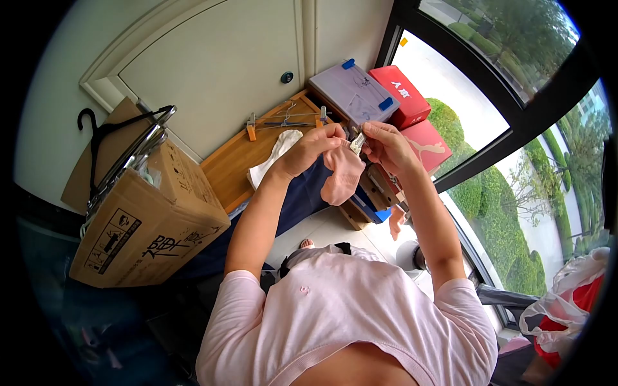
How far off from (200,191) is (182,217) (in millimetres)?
124

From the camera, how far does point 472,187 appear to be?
3.721m

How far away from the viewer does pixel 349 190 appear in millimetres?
361

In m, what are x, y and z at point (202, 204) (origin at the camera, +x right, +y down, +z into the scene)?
(-0.266, 0.047, 0.412)

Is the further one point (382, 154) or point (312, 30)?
point (312, 30)

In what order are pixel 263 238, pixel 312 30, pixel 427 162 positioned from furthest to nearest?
pixel 427 162, pixel 312 30, pixel 263 238

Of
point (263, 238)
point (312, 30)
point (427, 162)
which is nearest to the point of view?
point (263, 238)

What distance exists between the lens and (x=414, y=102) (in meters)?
0.700

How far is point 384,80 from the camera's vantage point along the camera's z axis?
727mm

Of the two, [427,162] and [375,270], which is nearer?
[375,270]

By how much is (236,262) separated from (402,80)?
0.897m

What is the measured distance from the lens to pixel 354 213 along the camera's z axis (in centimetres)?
121.7

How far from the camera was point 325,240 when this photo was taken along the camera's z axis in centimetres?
127.0

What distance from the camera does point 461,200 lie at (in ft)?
12.377

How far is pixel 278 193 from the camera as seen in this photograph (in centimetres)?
32.6

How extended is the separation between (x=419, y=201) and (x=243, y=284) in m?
0.320

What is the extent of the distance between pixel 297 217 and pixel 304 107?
615 mm

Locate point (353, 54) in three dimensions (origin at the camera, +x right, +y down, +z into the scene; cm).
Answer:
(16.1, -55.5, 70.5)

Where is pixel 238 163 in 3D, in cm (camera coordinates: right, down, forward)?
(-25.2, -6.9, 61.0)

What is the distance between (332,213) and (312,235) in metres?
0.198

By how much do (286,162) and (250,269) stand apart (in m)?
0.195

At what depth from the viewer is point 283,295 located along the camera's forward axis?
0.241m

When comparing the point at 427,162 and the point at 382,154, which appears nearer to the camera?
the point at 382,154
